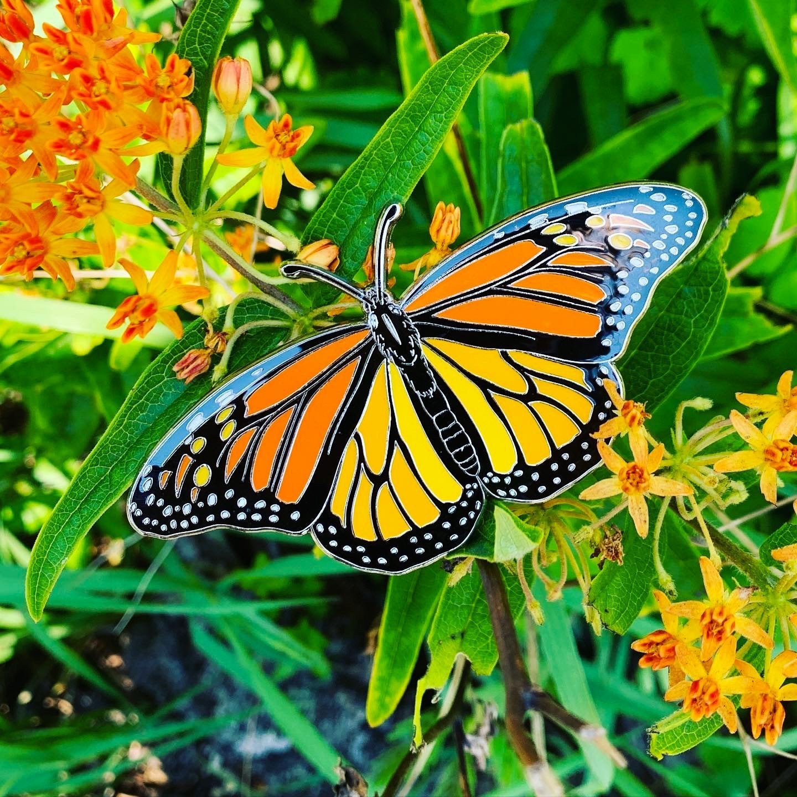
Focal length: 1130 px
> camera to the monarch butterfly enamel pin at (x=430, y=387) distance pls
[m] Leave out the unit.
0.118
> Tell me the distance between the camera and the green leaf at (x=132, y=447). [m] Leave out the unit.
0.114
> From the camera, how far is the yellow flower at (x=635, y=481), in m? Leave out the unit.
0.107
> Tell me the distance between the camera and point (x=461, y=399). [m] Leave out the unit.
0.122
> In this picture, how far from the camera is point (x=526, y=247), in m? Leave out the unit.
0.113
> What's the range from the camera to point (x=485, y=549), in m? Leave out the unit.
0.108
